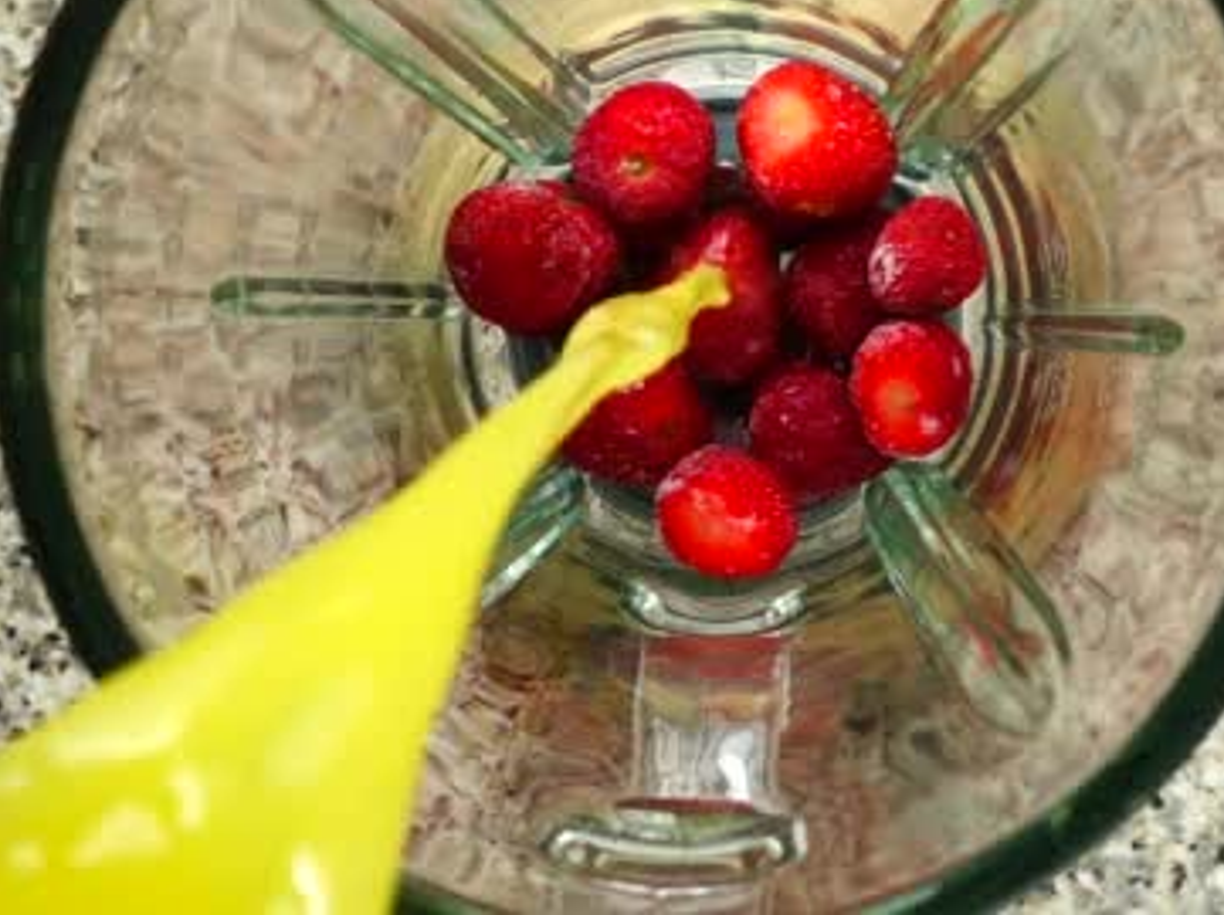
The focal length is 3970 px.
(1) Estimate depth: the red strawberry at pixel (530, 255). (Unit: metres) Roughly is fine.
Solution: 0.69 metres.
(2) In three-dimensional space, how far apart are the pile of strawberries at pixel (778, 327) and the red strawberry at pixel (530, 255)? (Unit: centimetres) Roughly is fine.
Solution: That's roughly 5 centimetres.
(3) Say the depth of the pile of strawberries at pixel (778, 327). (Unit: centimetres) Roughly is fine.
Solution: 72 centimetres.
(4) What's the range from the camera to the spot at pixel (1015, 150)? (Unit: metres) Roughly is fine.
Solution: Close to 0.70 metres.
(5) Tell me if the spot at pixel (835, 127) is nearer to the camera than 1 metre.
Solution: Yes
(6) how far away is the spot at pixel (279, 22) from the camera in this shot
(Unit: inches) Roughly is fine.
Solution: 27 inches, roughly.
